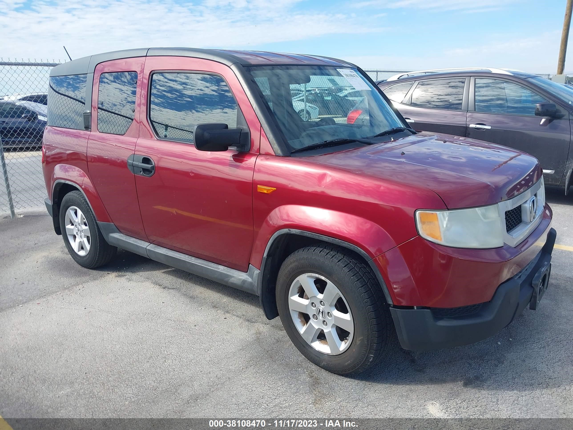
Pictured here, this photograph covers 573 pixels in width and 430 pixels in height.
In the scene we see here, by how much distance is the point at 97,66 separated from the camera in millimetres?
4289

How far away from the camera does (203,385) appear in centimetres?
292

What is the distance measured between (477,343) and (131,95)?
318 centimetres

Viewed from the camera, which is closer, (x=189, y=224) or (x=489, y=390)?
(x=489, y=390)

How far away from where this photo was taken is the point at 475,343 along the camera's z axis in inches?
124

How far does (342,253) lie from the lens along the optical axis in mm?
2740

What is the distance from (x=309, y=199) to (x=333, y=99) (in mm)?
1163

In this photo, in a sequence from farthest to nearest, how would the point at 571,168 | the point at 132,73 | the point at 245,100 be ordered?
the point at 571,168, the point at 132,73, the point at 245,100

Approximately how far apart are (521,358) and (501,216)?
3.38ft

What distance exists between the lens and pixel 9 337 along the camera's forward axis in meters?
3.58

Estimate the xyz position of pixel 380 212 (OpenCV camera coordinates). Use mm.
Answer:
(493, -12, 2545)

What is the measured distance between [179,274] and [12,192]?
6.15 m

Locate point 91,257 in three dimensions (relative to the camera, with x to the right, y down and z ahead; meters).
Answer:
(-1.88, 0.41, 4.67)

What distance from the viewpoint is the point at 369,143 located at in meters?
3.40

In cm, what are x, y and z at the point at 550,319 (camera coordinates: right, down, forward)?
(189, 75, 348)

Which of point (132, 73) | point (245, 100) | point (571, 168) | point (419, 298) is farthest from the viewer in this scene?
point (571, 168)

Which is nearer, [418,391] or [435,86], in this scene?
[418,391]

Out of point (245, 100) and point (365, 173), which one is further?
point (245, 100)

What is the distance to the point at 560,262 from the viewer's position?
4.48m

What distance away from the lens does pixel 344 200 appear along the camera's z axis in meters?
2.65

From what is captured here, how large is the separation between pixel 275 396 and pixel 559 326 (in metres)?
2.07

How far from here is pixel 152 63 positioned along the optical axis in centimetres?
379

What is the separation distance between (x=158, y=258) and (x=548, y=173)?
5.19 m
